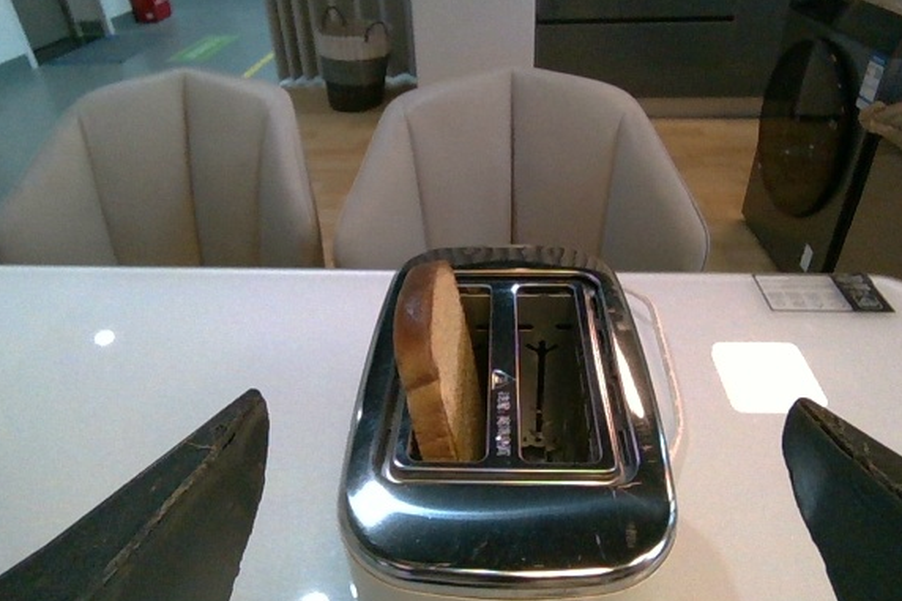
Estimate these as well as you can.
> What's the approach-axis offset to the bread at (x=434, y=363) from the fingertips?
15.6 cm
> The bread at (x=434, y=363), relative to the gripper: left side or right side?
left
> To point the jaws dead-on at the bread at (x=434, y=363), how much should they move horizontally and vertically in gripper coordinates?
left: 2.6 cm and down: 11.1 cm
